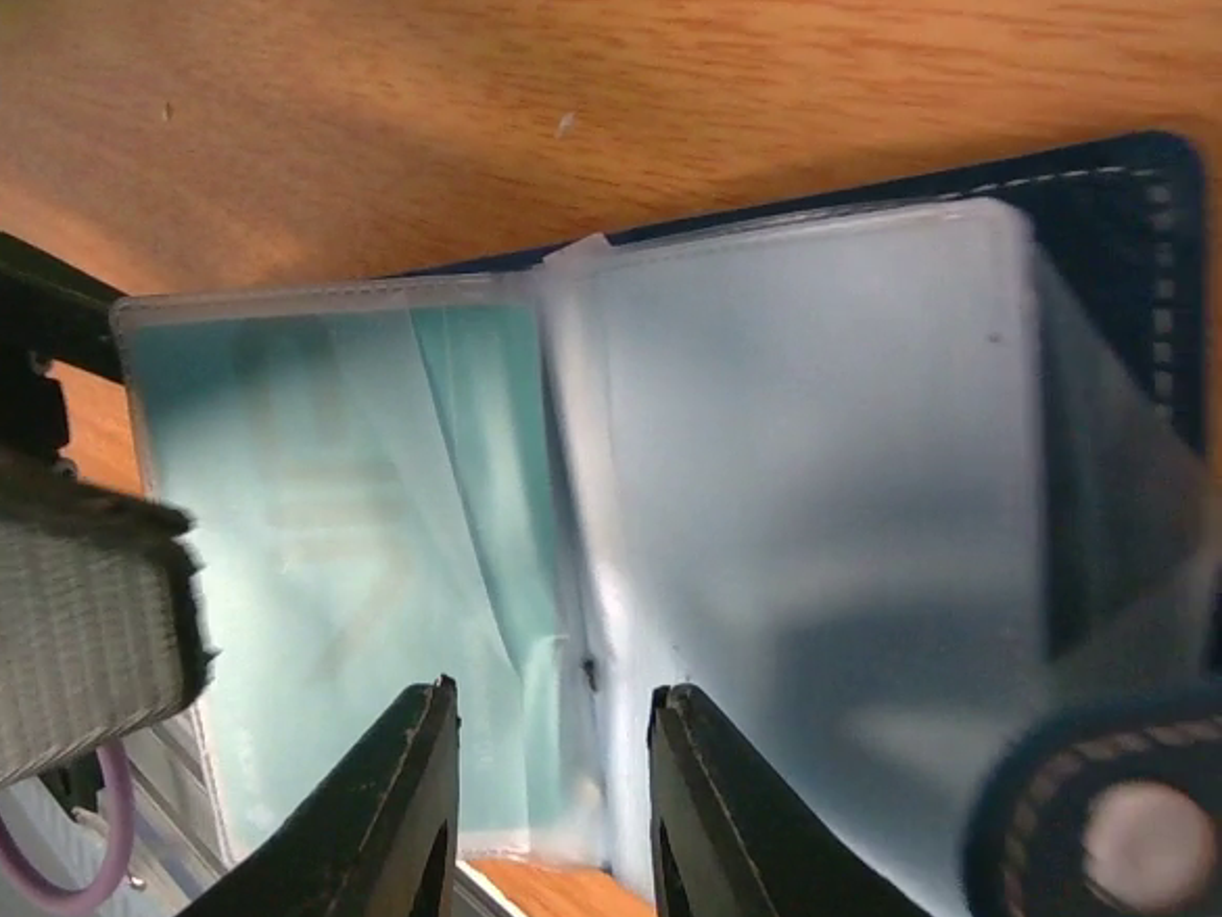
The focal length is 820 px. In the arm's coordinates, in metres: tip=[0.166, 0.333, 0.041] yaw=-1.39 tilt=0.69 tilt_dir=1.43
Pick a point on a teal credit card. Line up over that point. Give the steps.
Teal credit card: at (356, 454)
Going straight down, the gripper lands at: (657, 650)
Error right in the picture ≈ -0.032 m
Error up in the picture ≈ 0.027 m
Picture right, in the arm's axes = (cos(yaw), sin(yaw)) = (cos(-1.39), sin(-1.39)) = (0.180, -0.984)
Picture up, in the arm's axes = (-sin(yaw), cos(yaw)) = (0.984, 0.180)
Move = error right * picture right + error up * picture up = -0.032 * (0.180, -0.984) + 0.027 * (0.984, 0.180) = (0.021, 0.036) m
Target = tip + move = (0.166, 0.333) + (0.021, 0.036) = (0.187, 0.369) m
Length of the move = sqrt(0.021^2 + 0.036^2) = 0.042 m
Lined up to begin with (within 0.02 m)? 0.042 >= 0.02, so no
